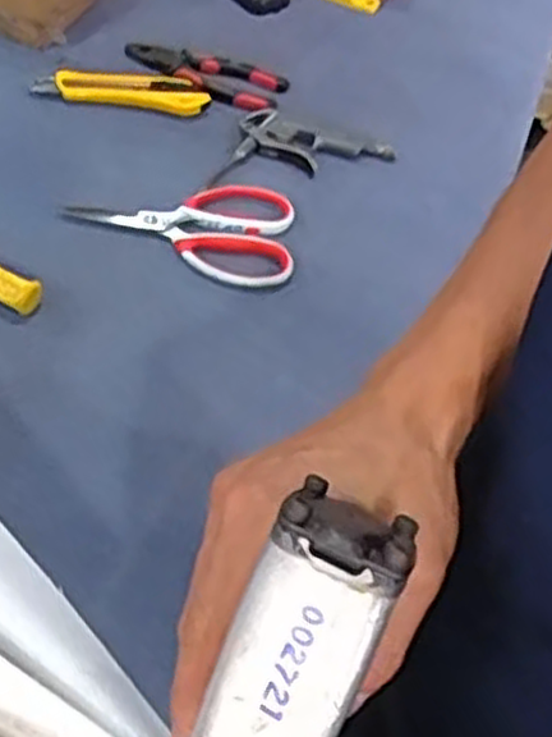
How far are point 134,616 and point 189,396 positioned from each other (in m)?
0.173

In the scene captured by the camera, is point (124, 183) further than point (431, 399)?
Yes

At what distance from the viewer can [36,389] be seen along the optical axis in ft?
2.075

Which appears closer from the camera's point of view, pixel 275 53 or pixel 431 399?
pixel 431 399

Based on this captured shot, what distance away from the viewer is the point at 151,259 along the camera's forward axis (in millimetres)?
719

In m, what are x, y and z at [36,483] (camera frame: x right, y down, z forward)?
(-0.157, 0.075, 0.594)

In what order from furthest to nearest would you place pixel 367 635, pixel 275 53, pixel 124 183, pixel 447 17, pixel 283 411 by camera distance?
pixel 447 17 > pixel 275 53 > pixel 124 183 > pixel 283 411 > pixel 367 635

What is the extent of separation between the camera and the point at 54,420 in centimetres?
62.3

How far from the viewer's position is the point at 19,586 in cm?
37.7

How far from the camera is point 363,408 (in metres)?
0.356

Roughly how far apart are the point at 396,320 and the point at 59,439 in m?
0.290

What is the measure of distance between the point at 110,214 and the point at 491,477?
1.558 feet

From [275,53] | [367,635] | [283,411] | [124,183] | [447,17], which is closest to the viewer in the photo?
[367,635]

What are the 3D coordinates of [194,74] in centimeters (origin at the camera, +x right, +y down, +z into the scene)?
(-7.6, -27.3, 84.2)

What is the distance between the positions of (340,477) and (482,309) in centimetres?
9.3

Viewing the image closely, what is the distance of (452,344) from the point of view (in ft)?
1.194

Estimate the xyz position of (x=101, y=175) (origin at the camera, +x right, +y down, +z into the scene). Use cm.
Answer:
(-14.8, -16.3, 76.2)

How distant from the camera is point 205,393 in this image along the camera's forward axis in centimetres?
67.5

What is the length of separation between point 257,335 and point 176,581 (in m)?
0.212

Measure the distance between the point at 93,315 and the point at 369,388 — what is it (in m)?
0.358

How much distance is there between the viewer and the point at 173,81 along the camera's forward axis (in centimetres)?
83.0

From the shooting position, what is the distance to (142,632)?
1.785 ft

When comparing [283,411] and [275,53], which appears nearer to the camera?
[283,411]
